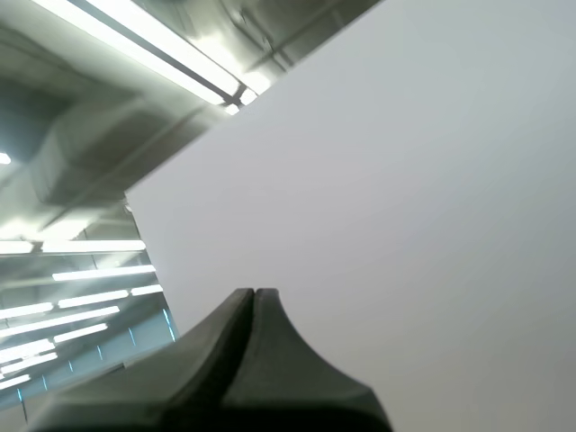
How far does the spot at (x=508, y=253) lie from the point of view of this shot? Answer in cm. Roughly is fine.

About 42 cm

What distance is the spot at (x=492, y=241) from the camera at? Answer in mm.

About 433 mm

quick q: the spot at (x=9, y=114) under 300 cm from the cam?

Yes

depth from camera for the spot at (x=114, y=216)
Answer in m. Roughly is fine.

About 3.30 m

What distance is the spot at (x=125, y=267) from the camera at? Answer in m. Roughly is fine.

About 4.11 m

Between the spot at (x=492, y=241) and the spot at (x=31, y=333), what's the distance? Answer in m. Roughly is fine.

About 4.93 m

